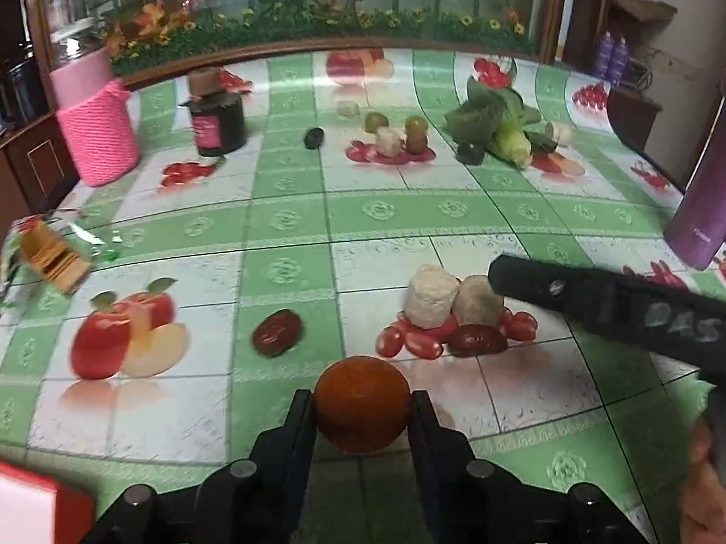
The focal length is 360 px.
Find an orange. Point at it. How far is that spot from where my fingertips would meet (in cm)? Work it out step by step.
Where the fingertips would meet: at (361, 401), depth ≈ 13.1 cm
Orange: at (363, 404), depth ≈ 10.4 cm
Ahead = object depth - fingertip depth = 10.4 - 13.1 = -2.7 cm
Right of the fingertips ≈ 0.1 cm
Down from the fingertips ≈ -0.6 cm
Distance = √(ahead² + right² + down²) = √((-2.7)² + 0.1² + (-0.6)²) = 2.8 cm
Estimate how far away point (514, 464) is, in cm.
14.4
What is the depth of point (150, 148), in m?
0.353
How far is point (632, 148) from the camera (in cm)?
42.5
